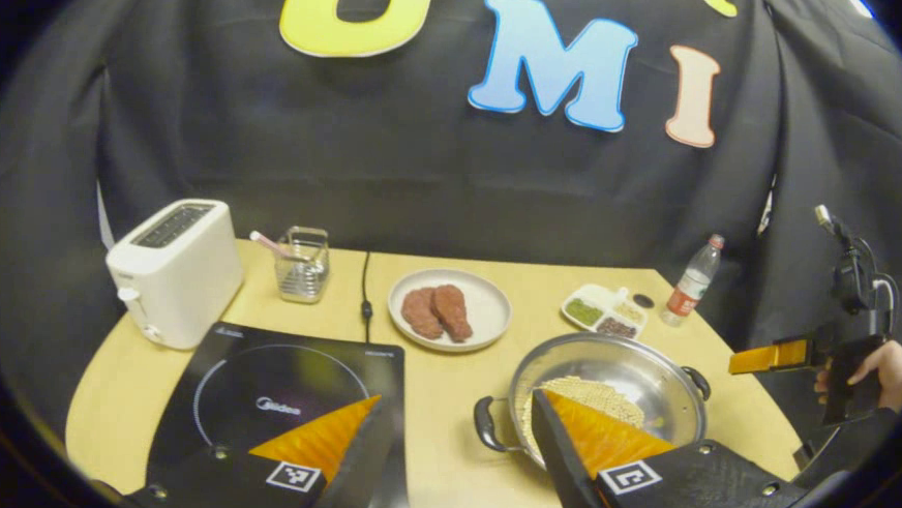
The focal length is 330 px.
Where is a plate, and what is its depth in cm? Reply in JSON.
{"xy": [485, 300], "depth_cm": 62.1}
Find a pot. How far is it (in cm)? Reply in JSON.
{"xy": [609, 359], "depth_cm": 44.1}
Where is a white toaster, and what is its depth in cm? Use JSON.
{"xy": [190, 276], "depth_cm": 34.9}
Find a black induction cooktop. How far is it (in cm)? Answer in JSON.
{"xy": [264, 380], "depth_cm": 30.9}
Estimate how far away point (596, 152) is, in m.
0.716
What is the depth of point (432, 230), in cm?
75.5
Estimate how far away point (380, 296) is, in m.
0.598
